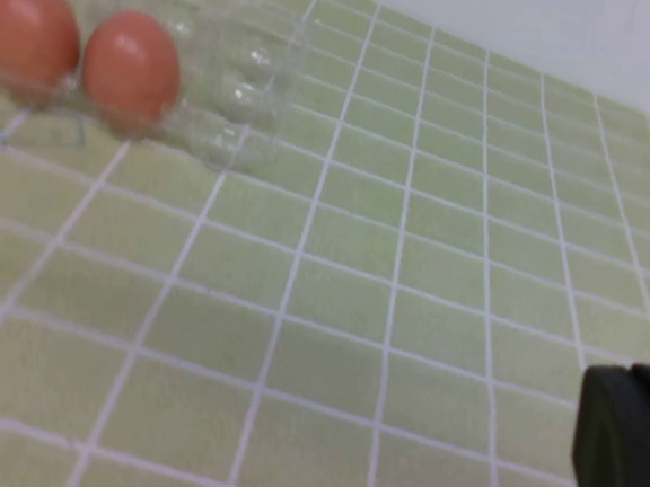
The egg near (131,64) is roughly 0.05 m across.
